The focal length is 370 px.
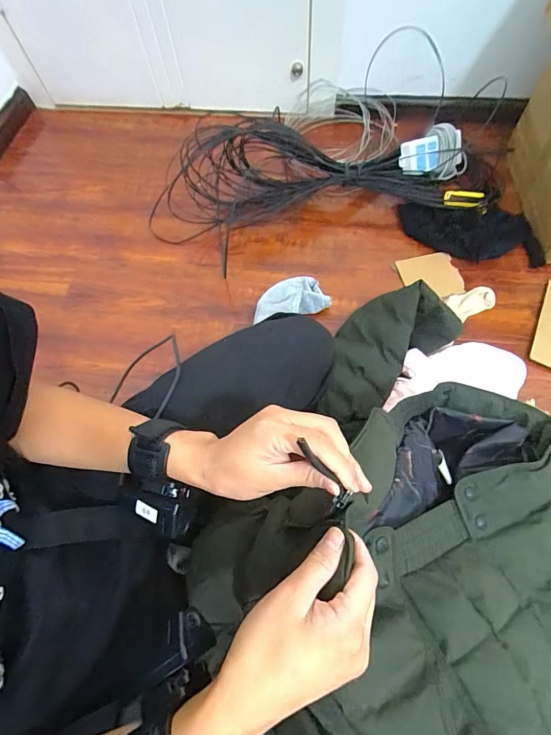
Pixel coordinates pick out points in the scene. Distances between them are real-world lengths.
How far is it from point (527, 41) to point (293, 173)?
2.264 ft

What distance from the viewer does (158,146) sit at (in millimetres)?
1123

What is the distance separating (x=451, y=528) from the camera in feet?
1.348

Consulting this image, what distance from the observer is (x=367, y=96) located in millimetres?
1020

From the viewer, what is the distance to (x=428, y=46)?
2.746ft

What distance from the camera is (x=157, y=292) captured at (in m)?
0.861

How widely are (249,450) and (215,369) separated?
261 millimetres

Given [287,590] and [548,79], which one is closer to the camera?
[287,590]

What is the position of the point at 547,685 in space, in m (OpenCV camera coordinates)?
(0.237, 0.274, 0.326)

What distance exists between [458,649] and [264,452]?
251mm

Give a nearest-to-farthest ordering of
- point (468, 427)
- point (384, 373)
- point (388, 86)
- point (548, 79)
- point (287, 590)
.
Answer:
1. point (287, 590)
2. point (468, 427)
3. point (384, 373)
4. point (548, 79)
5. point (388, 86)

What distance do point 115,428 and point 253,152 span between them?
760mm

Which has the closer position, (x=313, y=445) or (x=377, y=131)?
(x=313, y=445)

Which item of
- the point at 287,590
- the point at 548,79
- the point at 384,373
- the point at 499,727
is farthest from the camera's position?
the point at 548,79

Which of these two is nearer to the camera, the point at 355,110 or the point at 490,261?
the point at 490,261

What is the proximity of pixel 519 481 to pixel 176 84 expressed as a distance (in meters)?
1.314

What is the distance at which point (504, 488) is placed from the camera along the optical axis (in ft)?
1.384

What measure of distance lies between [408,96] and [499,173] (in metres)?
0.340

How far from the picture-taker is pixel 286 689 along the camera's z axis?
0.214 meters

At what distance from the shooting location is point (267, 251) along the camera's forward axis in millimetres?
902

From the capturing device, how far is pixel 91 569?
1.093 feet

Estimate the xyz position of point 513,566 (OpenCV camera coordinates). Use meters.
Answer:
(0.259, 0.215, 0.404)

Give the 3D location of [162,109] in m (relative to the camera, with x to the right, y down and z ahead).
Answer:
(-0.351, -0.807, 1.136)
